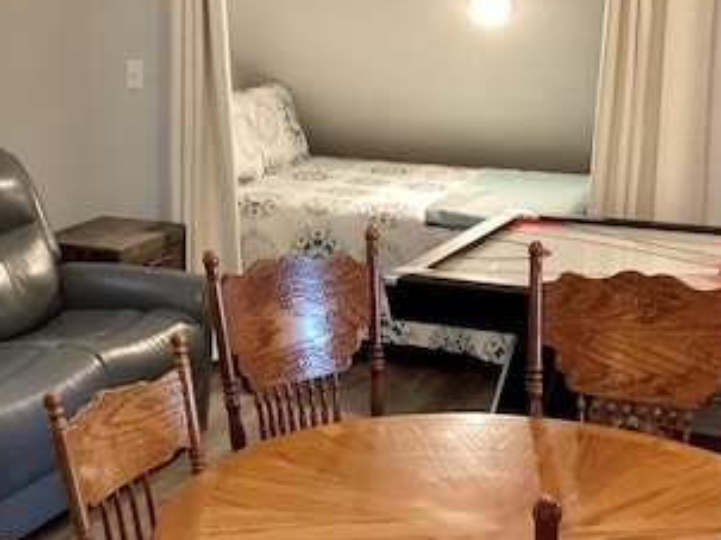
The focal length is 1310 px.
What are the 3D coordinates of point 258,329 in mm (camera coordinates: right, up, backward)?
(-210, -122, -2684)

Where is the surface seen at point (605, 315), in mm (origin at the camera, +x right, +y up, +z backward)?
(496, -91, -2691)

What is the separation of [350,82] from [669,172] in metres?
2.43

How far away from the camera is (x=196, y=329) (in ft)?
13.4

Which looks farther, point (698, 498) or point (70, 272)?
point (70, 272)

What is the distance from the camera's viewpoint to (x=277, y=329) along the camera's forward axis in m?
2.71

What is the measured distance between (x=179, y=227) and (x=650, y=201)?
173 cm

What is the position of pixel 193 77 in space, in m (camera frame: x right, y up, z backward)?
(-0.62, 0.72, -4.84)

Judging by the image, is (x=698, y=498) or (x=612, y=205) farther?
(x=612, y=205)

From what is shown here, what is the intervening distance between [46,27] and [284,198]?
115cm

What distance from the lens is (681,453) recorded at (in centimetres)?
232

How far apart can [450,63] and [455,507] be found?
14.3 ft

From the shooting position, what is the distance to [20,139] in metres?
4.83

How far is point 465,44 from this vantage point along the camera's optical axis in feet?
20.1

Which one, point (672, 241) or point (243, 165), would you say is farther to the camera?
point (243, 165)

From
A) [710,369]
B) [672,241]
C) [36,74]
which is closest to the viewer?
[710,369]

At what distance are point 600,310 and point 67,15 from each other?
9.91 feet

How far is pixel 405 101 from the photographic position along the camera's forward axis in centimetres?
642

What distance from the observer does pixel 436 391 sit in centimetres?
496

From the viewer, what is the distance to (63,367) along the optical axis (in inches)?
140

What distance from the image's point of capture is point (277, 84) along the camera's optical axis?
6.46 m

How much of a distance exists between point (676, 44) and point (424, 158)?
241 centimetres

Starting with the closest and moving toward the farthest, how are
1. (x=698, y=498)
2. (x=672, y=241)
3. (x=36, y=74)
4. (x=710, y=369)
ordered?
(x=698, y=498) → (x=710, y=369) → (x=672, y=241) → (x=36, y=74)
